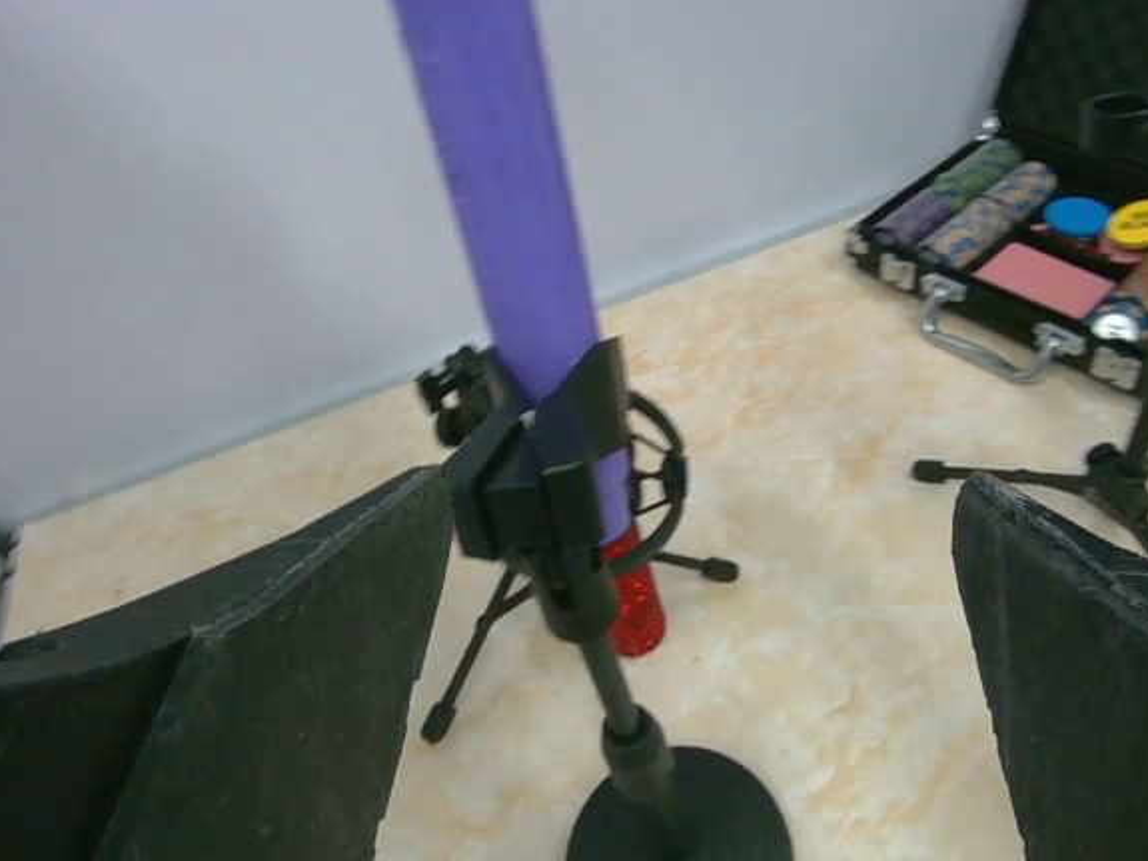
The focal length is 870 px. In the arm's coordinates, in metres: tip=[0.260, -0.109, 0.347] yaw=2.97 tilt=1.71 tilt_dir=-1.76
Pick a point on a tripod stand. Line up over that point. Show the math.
Tripod stand: pixel (1135, 126)
Going straight down, the gripper lands: below the picture
Offset right in the picture ≈ 0.183 m
Offset up in the picture ≈ 0.253 m
Picture right, in the arm's axes = (cos(yaw), sin(yaw)) = (cos(2.97), sin(2.97)) = (-0.985, 0.171)
Picture up, in the arm's axes = (-sin(yaw), cos(yaw)) = (-0.171, -0.985)
Move = offset right × picture right + offset up × picture up = 0.183 × (-0.985, 0.171) + 0.253 × (-0.171, -0.985) = (-0.224, -0.218) m
New position = tip + move = (0.260, -0.109) + (-0.224, -0.218) = (0.036, -0.327) m
Length of the move = √((-0.224)² + (-0.218)²) = 0.313 m
Lined up to begin with (within 0.02 m)? 0.313 ≥ 0.02, so no
